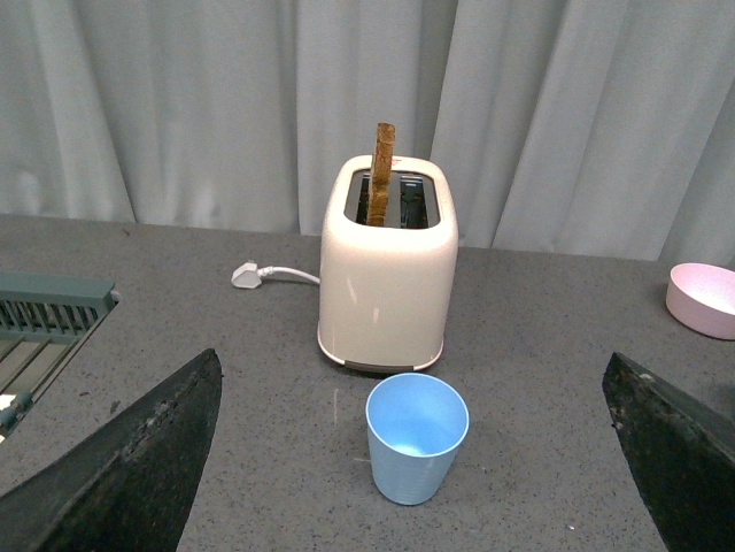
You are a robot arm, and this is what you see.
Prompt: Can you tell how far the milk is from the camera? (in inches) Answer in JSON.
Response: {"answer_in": null}

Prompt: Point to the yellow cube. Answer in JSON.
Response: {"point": null}

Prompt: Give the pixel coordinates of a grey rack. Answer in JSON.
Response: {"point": [46, 316]}

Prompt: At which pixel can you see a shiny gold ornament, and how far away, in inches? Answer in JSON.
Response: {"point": null, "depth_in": null}

